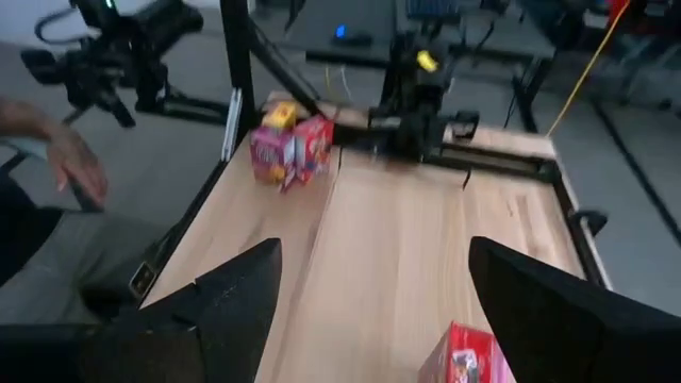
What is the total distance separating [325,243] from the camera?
450mm

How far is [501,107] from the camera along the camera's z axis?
2.732 meters

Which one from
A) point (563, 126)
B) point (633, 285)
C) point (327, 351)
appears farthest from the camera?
point (563, 126)

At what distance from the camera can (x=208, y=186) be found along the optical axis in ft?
2.292

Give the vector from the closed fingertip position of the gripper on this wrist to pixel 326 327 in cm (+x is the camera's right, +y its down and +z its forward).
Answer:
(-3.3, 12.8, 26.4)

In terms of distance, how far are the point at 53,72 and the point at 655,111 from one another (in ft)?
13.314

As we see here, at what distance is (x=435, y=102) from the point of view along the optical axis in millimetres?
572

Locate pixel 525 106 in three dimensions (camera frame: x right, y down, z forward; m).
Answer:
(1.408, -0.672, 2.707)

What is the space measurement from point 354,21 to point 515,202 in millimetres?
835

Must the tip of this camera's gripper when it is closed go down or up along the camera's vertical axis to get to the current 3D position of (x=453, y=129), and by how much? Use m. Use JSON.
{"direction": "up", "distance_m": 0.126}

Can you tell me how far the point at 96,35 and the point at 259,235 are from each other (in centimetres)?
49.1

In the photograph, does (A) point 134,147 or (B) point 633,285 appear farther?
(A) point 134,147

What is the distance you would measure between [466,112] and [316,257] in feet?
1.164

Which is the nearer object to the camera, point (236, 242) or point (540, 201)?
point (236, 242)

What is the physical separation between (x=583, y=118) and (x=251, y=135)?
3089 mm

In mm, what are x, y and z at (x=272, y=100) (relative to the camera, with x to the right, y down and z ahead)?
(-174, -215, 812)

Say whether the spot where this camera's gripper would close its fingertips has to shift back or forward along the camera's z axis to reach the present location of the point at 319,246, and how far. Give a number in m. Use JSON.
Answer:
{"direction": "forward", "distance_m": 0.336}

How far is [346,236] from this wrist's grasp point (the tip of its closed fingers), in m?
0.353

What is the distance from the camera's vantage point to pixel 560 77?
3.259 metres

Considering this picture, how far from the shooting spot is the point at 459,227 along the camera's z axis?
490 mm

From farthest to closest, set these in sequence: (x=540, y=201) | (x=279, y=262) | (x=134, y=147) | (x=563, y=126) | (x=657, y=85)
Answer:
1. (x=657, y=85)
2. (x=563, y=126)
3. (x=134, y=147)
4. (x=540, y=201)
5. (x=279, y=262)

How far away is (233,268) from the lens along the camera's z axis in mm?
81

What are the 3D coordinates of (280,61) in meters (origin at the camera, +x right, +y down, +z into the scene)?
(-0.143, -0.281, 0.740)

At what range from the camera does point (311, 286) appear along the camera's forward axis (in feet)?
1.327

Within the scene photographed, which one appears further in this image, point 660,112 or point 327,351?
point 660,112

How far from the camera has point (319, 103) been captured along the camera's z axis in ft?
2.696

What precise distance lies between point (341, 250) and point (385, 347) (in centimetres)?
13.0
